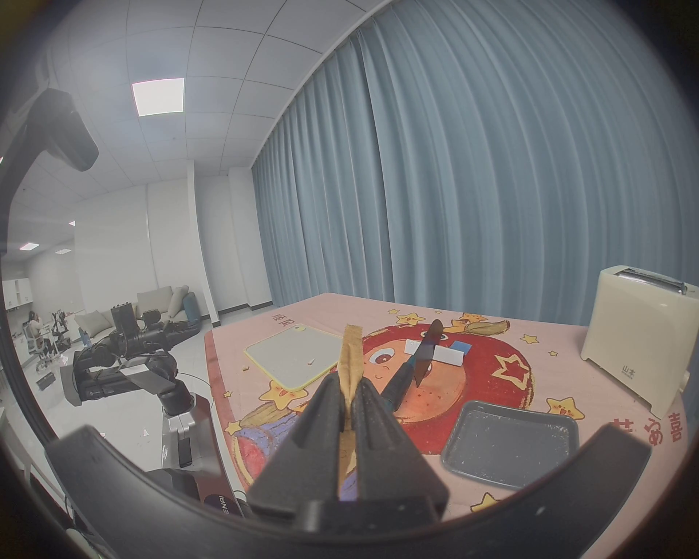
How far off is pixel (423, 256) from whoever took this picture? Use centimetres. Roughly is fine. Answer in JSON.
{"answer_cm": 102}

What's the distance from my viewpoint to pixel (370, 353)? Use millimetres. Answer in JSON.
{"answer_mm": 381}

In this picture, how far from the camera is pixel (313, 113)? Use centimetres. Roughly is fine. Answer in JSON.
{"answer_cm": 148}

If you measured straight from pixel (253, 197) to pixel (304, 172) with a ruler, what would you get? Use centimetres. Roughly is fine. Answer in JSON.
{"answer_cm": 219}

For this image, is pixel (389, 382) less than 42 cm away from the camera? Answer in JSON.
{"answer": true}

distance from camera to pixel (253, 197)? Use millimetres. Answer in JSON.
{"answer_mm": 3381}

